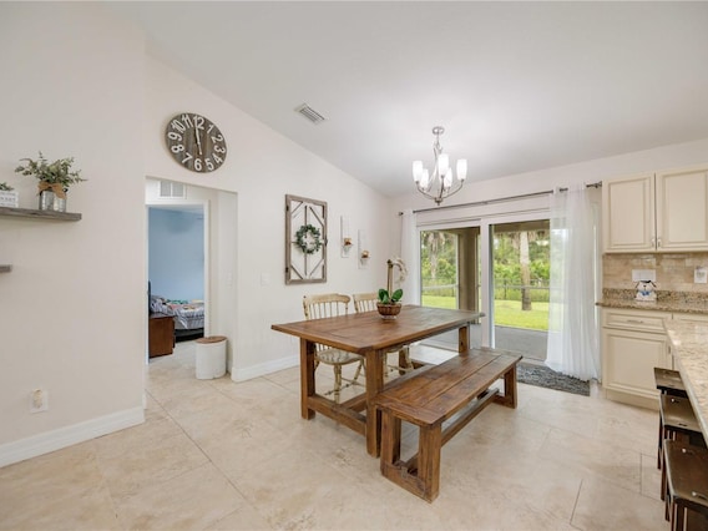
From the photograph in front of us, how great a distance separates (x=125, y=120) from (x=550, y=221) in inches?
170

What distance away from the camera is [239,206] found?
348 cm

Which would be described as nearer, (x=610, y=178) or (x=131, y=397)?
(x=131, y=397)

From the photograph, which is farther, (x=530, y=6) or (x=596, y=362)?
(x=596, y=362)

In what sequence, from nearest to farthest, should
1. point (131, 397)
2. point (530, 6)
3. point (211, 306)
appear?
point (530, 6)
point (131, 397)
point (211, 306)

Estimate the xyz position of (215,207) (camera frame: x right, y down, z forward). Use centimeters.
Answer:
(-172, -72, 399)

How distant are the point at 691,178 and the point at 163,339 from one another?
600cm

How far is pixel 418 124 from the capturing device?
10.8ft

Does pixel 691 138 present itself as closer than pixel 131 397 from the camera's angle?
No

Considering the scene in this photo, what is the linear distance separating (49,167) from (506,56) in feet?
10.6

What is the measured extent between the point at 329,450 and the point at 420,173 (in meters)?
2.35

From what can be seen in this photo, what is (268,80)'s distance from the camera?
9.79 ft

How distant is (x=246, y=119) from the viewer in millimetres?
3535

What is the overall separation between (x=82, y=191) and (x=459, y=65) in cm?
294

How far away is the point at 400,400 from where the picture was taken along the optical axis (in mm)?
1914

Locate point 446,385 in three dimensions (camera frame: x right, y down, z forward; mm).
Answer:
(607, 788, 2130)

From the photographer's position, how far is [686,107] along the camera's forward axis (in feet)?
8.79

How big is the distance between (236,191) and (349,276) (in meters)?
2.00

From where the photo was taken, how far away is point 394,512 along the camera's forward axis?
5.43 feet

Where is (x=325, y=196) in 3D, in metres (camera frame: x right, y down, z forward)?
(-0.38, -0.94, 4.40)

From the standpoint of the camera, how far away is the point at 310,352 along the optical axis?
2.63 meters

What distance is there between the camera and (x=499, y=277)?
4.46 meters

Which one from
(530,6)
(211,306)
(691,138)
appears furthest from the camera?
(211,306)
